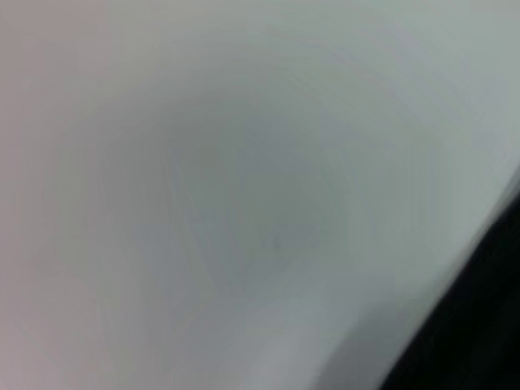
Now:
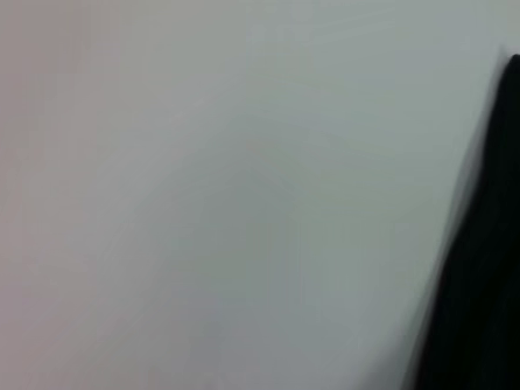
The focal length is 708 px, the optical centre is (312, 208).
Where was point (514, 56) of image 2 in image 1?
out of view
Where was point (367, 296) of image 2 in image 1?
[412, 240]
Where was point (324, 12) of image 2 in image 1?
out of view
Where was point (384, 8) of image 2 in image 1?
out of view
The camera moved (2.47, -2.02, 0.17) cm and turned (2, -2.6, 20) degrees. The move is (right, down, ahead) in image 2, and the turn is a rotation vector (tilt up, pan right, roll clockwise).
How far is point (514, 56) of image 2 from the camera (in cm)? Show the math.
Same point in image 1: out of view, so can't triangulate
Depth by eye ~ 28.0 cm
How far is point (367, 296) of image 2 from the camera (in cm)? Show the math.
Same point in image 1: (412, 240)
Lens distortion: small
Without the rotation = (412, 240) rotated by (-2, 2.6, -20) degrees = (454, 223)
Disparity in x = 454 - 367 = 87 px
Pixels from centre = 454 - 312 = 142 px
Depth = (focal length * move right - pixels from centre * move ahead) / disparity = (708 * 2.47 - 142 * 0.17) / 87 = (1748.76 - 24.14) / 87 = 1724.62 / 87 = 19.8 cm
